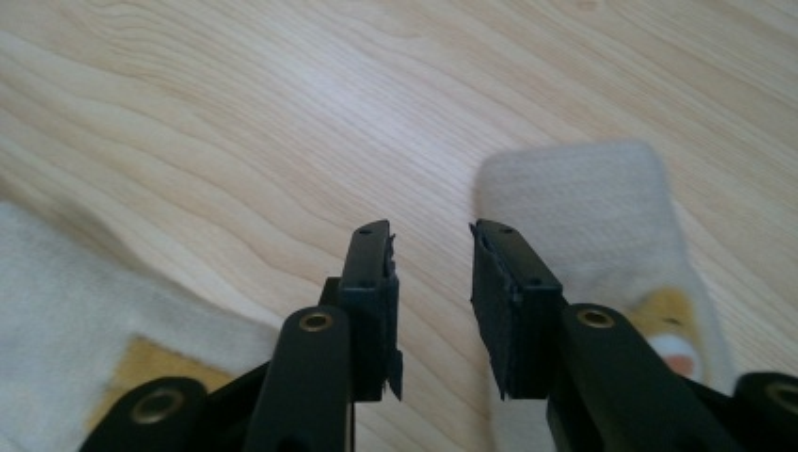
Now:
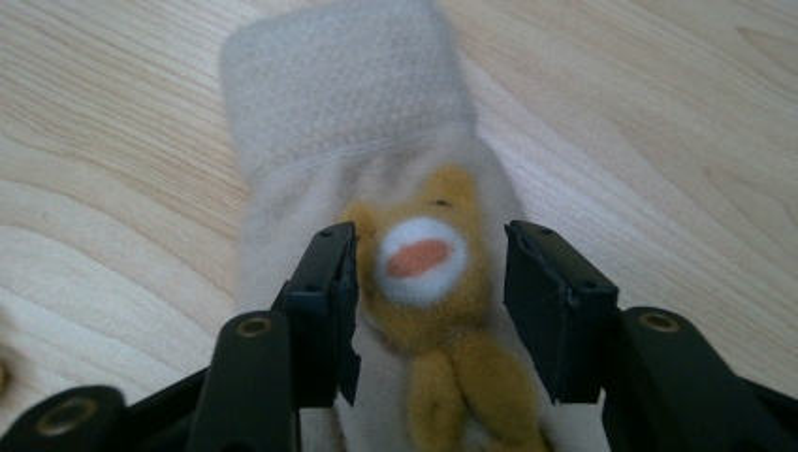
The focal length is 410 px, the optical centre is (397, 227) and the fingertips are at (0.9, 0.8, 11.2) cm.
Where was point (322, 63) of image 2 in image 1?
[577, 194]
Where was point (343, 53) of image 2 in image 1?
[593, 188]
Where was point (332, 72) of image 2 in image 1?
[584, 202]
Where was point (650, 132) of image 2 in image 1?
out of view
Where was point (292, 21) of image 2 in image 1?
[550, 157]
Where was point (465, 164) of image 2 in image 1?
[681, 291]
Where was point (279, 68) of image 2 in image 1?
[541, 193]
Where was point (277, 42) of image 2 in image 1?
[539, 172]
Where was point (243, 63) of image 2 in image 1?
[509, 183]
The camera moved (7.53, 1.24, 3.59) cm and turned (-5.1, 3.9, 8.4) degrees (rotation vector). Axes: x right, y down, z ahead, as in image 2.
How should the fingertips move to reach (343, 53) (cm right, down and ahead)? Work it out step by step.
Same point in image 1: (593, 188)
Lens distortion: small
Corrected for the turn = (593, 188) rotated by (5.1, -3.9, -8.4) degrees = (552, 127)
Disparity in x = 552 - 343 = 209 px
Pixels from centre = 552 - 397 = 155 px
Depth = (focal length * move right - pixels from centre * move ahead) / disparity = (410 * 7.53 - 155 * 3.59) / 209 = (3087.3 - 556.45) / 209 = 2530.85 / 209 = 12.1 cm
Right of the camera = (x - centre x) * depth / focal length = (343 - 397) * 12.1 / 410 = -1.6 cm
Down from the camera = (y - centre y) * depth / focal length = (53 - 227) * 12.1 / 410 = -5.1 cm
Offset = (right, down, depth) - fingertips = (-1.6, -5.1, 12.1) - (0.9, 0.8, 11.2) = (-2.5, -5.9, 0.9) cm
Between the fingers? no
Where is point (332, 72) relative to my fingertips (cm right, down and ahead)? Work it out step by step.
Same point in image 1: (584, 202)
Lens distortion: small
Corrected for the turn = (584, 202) rotated by (5.1, -3.9, -8.4) degrees = (545, 142)
Disparity in x = 545 - 332 = 213 px
Pixels from centre = 545 - 397 = 148 px
Depth = (focal length * move right - pixels from centre * move ahead) / disparity = (410 * 7.53 - 148 * 3.59) / 213 = (3087.3 - 531.32) / 213 = 2555.98 / 213 = 12.0 cm
Right of the camera = (x - centre x) * depth / focal length = (332 - 397) * 12.0 / 410 = -1.9 cm
Down from the camera = (y - centre y) * depth / focal length = (72 - 227) * 12.0 / 410 = -4.5 cm
Offset = (right, down, depth) - fingertips = (-1.9, -4.5, 12.0) - (0.9, 0.8, 11.2) = (-2.8, -5.3, 0.8) cm
Between the fingers? no
